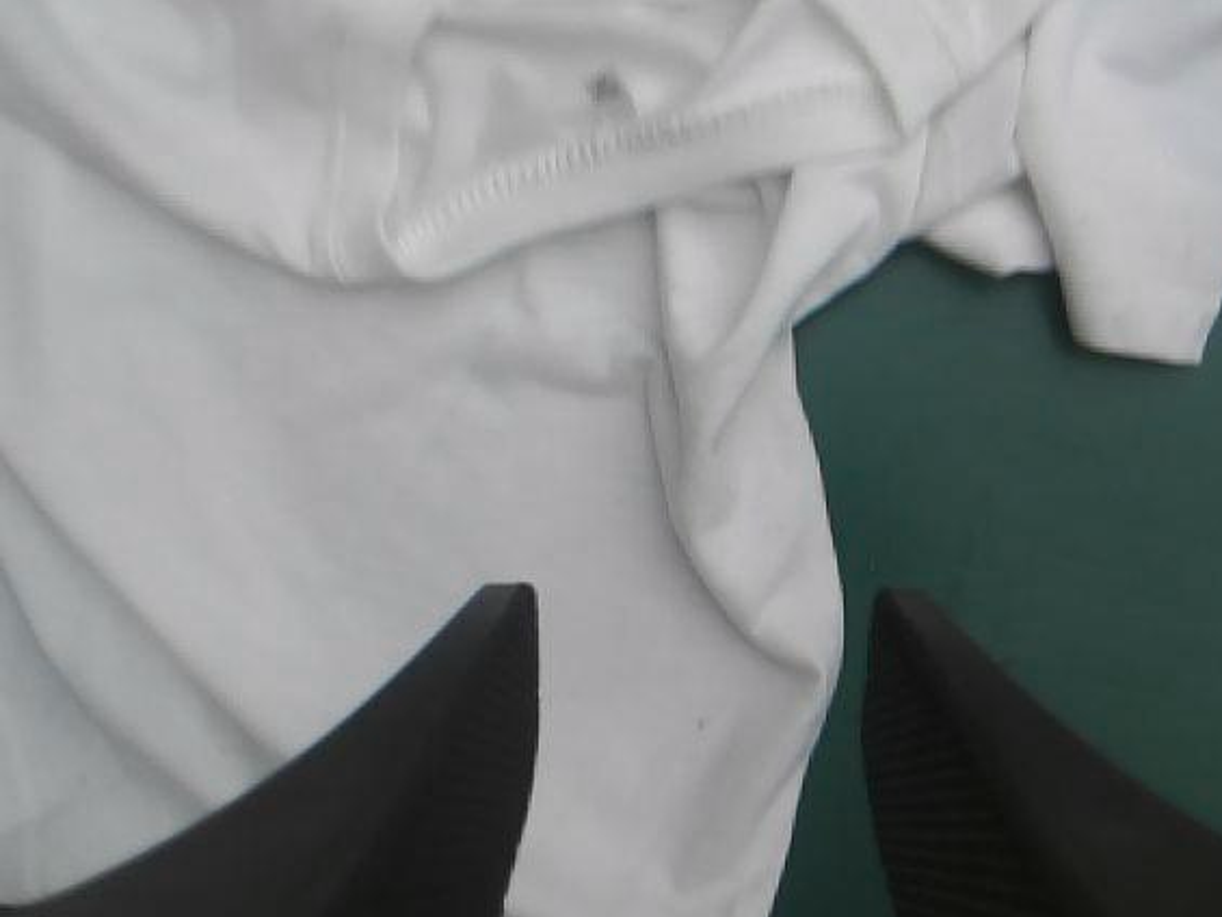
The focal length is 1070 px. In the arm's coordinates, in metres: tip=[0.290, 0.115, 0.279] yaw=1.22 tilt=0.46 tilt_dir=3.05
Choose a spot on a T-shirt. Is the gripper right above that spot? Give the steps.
T-shirt: pixel (424, 228)
Spot straight below the gripper: (771, 547)
Error right in the image: about -0.106 m
Error up in the image: about 0.093 m
Image right, in the arm's axes = (cos(yaw), sin(yaw)) = (cos(1.22), sin(1.22)) = (0.344, 0.939)
Image up, in the arm's axes = (-sin(yaw), cos(yaw)) = (-0.939, 0.344)
Move = error right * image right + error up * image up = -0.106 * (0.344, 0.939) + 0.093 * (-0.939, 0.344) = (-0.124, -0.068) m
Target = tip + move = (0.290, 0.115) + (-0.124, -0.068) = (0.166, 0.047) m
Distance to move = sqrt((-0.124)^2 + (-0.068)^2) = 0.141 m
Lined up (within 0.02 m)? 0.141 >= 0.02, so no
